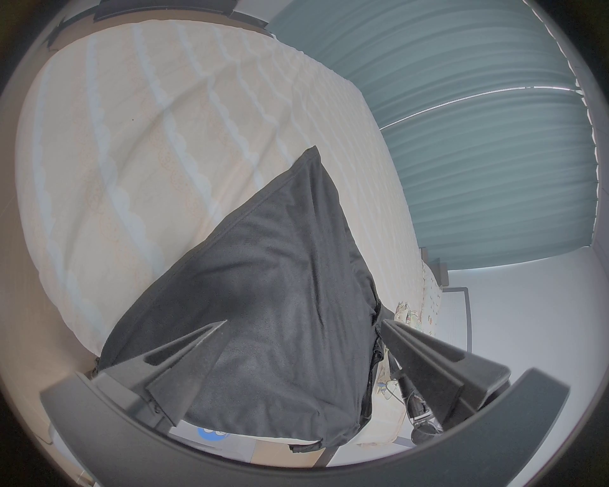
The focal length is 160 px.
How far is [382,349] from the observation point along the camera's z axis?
39.2 centimetres

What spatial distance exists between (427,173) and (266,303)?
1.641m

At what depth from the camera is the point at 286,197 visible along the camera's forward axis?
0.731 ft

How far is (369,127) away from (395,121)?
2.150 feet

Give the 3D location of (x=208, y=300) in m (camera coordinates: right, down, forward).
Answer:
(-0.088, 0.053, 0.135)

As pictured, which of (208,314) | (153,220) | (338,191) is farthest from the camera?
(338,191)

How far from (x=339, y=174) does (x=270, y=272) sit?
279mm

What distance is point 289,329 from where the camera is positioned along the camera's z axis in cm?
19.6

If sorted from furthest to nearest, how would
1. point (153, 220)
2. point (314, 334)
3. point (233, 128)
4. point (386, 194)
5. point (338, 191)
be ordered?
point (386, 194) → point (338, 191) → point (314, 334) → point (233, 128) → point (153, 220)

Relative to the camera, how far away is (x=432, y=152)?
1045 mm

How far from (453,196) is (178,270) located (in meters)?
1.827

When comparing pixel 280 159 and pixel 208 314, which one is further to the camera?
pixel 280 159

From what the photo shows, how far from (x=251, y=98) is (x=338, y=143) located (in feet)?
0.828

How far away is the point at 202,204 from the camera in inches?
5.76

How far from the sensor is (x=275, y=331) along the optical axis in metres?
0.181

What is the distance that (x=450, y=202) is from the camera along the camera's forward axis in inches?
46.43

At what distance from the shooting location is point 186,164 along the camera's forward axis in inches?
5.33

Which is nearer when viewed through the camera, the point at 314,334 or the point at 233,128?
the point at 233,128

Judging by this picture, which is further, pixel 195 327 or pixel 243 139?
pixel 243 139

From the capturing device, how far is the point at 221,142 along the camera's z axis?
16.4cm

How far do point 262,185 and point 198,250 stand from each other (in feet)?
0.373

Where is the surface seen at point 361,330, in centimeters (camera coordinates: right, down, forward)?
(12.9, 19.6, 33.1)

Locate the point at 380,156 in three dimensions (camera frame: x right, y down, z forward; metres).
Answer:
(0.388, -0.438, 0.725)
